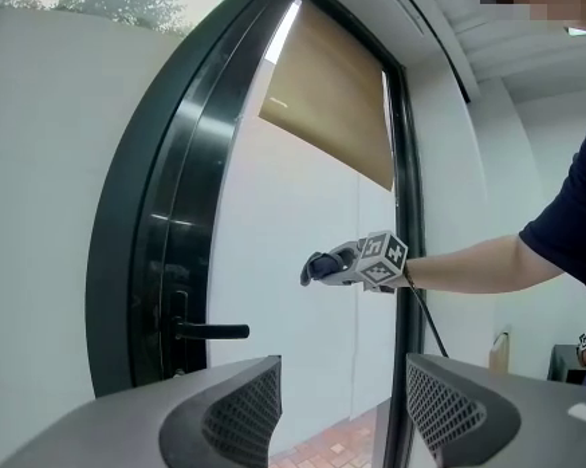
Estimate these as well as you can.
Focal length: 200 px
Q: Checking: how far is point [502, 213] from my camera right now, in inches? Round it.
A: The camera is 32 in from point [502, 213].
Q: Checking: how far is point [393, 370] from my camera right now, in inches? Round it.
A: The camera is 24 in from point [393, 370].
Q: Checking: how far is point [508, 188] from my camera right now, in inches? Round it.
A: The camera is 32 in from point [508, 188].
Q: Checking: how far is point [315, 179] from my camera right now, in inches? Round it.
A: The camera is 22 in from point [315, 179].
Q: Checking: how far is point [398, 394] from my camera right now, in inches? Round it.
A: The camera is 24 in from point [398, 394].
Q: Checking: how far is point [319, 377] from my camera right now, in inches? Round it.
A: The camera is 18 in from point [319, 377].
